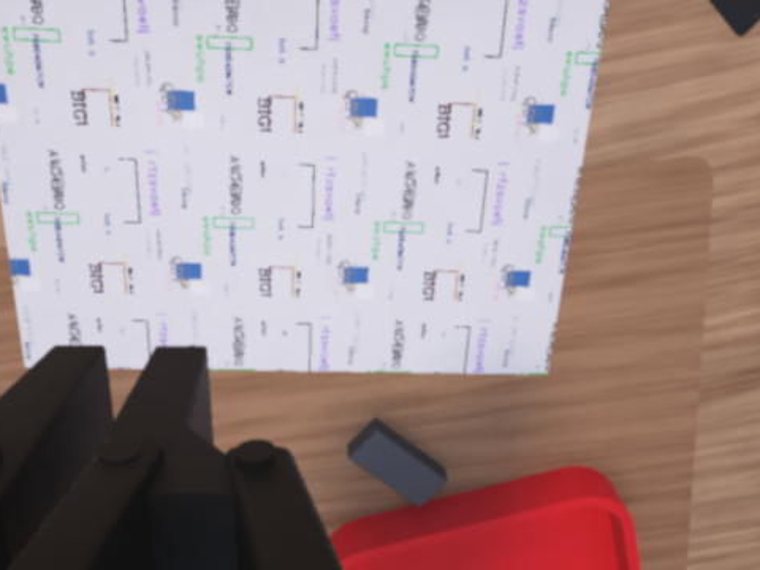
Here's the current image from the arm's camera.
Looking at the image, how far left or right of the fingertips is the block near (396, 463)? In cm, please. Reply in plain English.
To be in line with the block near (396, 463), the fingertips should slide 6.2 centimeters right.
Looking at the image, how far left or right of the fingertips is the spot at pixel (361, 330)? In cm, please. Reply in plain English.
To be in line with the spot at pixel (361, 330), the fingertips should slide 4.2 centimeters right.
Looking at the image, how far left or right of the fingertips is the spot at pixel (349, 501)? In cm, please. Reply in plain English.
To be in line with the spot at pixel (349, 501), the fingertips should slide 3.4 centimeters right.
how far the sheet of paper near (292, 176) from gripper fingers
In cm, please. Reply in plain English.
Distance from the claw tips to the sheet of paper near (292, 176) is estimated at 26.5 centimeters.
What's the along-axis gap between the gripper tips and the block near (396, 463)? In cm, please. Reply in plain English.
The fingertips would draw level with the block near (396, 463) after a forward move of 25.7 centimeters.
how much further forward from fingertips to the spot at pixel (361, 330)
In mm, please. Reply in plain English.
The fingertips would draw level with the spot at pixel (361, 330) after a forward move of 269 millimeters.
